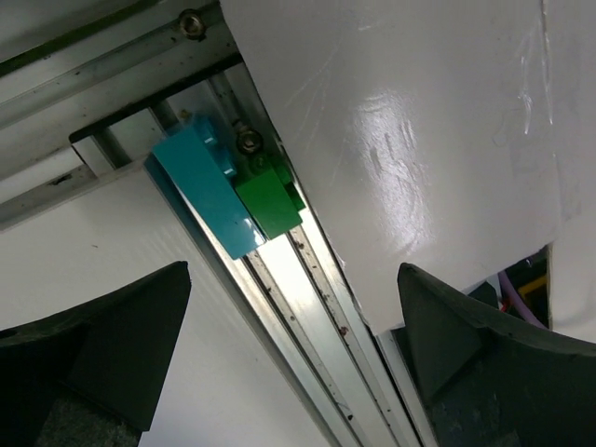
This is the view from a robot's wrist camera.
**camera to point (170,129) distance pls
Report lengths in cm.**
17.5 cm.

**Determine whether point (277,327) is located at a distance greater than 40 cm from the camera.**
No.

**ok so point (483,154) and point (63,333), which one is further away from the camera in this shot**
Point (483,154).

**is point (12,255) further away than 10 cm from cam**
Yes.

